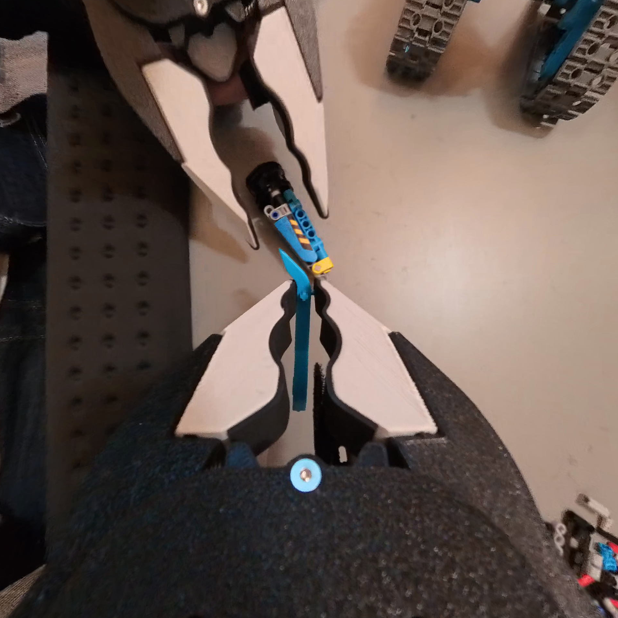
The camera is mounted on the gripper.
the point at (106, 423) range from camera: 18.0cm
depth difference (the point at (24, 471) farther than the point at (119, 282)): 7.9cm
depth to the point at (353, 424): 6.7cm
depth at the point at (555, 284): 21.0cm
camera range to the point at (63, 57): 19.7cm
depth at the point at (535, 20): 22.6cm
